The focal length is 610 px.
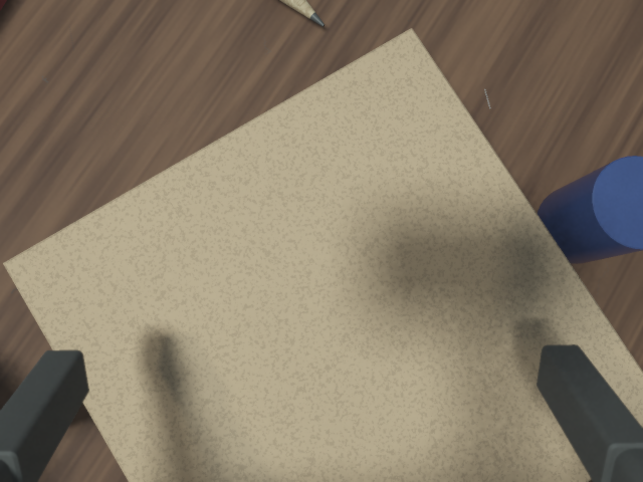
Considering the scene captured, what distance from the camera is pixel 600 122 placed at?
9.48 inches

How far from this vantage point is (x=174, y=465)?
183mm

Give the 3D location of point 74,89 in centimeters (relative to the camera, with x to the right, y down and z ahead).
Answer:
(-9.3, -5.7, 23.0)

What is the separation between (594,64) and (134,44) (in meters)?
0.181

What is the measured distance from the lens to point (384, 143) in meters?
0.202

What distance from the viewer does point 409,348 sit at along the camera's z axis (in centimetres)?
19.3

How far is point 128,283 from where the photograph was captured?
190 millimetres

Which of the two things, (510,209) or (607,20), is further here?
(607,20)

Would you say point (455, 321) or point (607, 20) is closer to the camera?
point (455, 321)

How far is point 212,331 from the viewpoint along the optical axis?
190mm

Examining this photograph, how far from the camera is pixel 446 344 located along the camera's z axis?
0.194 m

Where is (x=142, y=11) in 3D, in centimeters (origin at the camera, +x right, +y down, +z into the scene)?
(-6.9, -8.9, 23.6)

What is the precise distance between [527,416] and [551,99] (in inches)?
4.88

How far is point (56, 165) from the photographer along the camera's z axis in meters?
0.225

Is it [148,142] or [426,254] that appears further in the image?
[148,142]

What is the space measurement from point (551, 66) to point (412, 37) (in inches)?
2.76

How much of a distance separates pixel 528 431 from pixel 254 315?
0.307 feet
